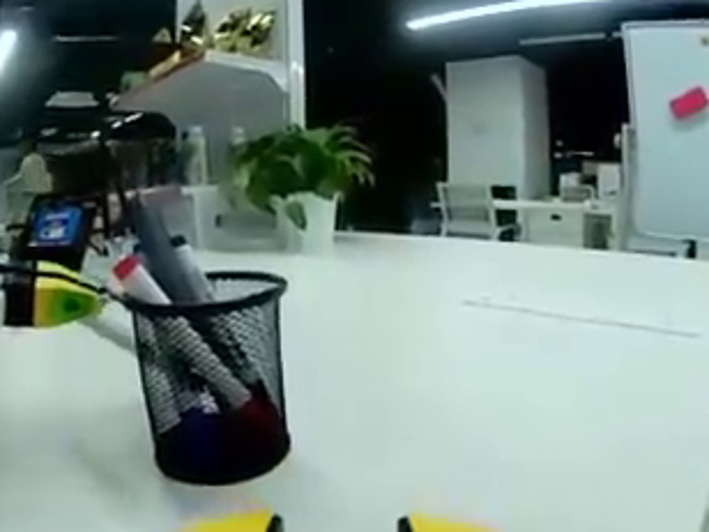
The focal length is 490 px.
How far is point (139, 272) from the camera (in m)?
0.219
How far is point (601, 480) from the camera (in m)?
0.210
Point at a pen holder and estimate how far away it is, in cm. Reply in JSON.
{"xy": [208, 353], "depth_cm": 22.0}
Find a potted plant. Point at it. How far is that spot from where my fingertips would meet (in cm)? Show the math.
Where the fingertips would meet: pixel (378, 481), depth: about 12.8 cm
Potted plant: pixel (295, 173), depth: about 106.3 cm
Forward = object depth - fingertip depth = 106.3 - 12.8 = 93.5 cm
Right of the fingertips: about -10.7 cm
Down from the fingertips: about -30.1 cm
Distance = sqrt(forward^2 + right^2 + down^2) = sqrt(93.5^2 + (-10.7)^2 + (-30.1)^2) = 98.8 cm
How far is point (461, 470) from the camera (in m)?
0.237
